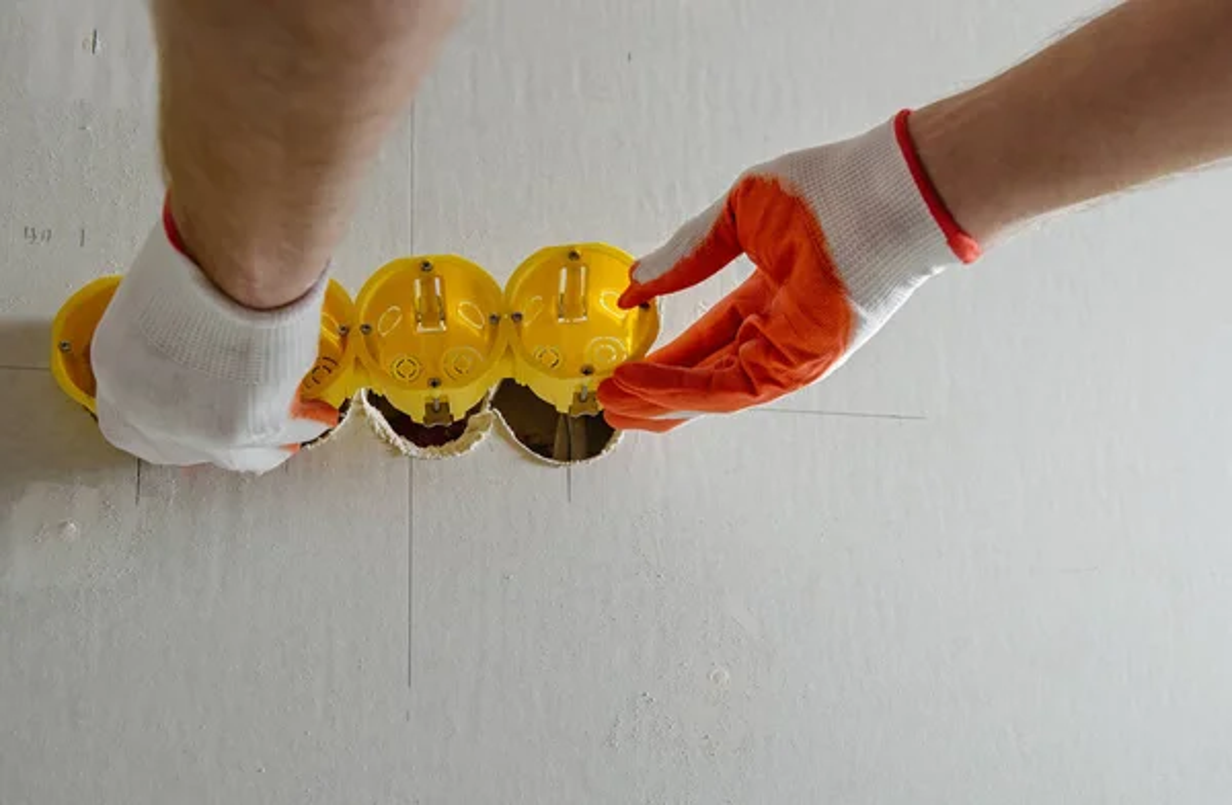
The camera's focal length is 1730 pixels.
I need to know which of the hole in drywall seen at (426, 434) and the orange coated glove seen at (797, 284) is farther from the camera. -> The hole in drywall.
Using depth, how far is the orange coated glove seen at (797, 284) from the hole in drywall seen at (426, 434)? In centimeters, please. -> Roughly 23.0 centimeters.
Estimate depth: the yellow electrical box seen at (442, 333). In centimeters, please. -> Roughly 79.4 centimeters.
